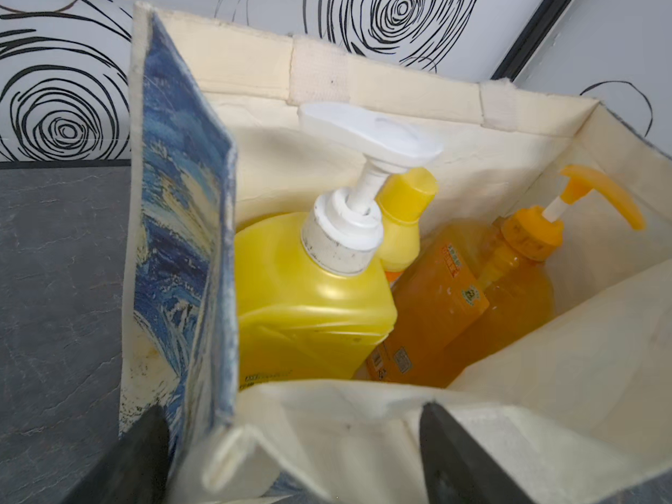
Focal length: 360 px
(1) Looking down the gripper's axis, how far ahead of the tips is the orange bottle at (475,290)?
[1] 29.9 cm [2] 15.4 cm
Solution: [2] 15.4 cm
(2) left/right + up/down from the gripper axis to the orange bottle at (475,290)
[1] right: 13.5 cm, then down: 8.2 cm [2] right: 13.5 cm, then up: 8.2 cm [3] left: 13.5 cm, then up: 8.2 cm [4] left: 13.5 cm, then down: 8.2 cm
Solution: [1] right: 13.5 cm, then down: 8.2 cm
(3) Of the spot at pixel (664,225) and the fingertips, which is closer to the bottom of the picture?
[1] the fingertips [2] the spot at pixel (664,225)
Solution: [1] the fingertips
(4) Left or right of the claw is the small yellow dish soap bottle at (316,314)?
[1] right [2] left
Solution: [1] right
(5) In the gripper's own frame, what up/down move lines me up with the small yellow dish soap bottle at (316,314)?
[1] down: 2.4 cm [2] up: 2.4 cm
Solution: [1] down: 2.4 cm
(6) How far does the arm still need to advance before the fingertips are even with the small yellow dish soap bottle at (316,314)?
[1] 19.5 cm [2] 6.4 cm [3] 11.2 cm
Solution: [2] 6.4 cm
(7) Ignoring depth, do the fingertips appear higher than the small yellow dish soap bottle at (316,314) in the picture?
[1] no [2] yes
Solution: [1] no
